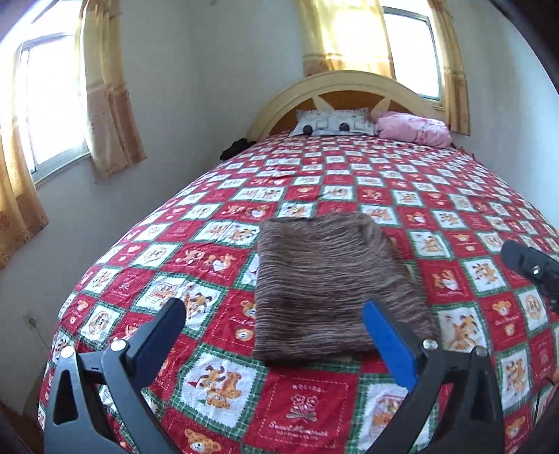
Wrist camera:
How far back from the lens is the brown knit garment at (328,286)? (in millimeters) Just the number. 246
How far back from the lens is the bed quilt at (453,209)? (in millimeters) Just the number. 404
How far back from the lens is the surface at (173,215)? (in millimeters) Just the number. 559
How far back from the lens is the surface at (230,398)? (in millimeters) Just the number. 169
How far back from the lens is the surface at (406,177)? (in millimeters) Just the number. 597
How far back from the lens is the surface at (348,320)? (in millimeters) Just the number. 215
